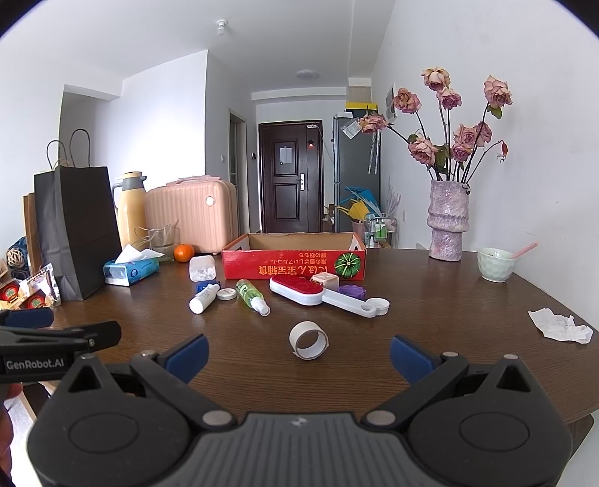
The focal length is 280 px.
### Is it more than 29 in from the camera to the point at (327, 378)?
nope

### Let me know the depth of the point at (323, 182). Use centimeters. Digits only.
486.0

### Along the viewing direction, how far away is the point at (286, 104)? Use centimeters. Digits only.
442.3

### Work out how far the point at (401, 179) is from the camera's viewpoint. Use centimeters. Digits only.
214.0

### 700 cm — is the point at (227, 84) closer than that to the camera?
yep

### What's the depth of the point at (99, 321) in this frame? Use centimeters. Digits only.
42.8

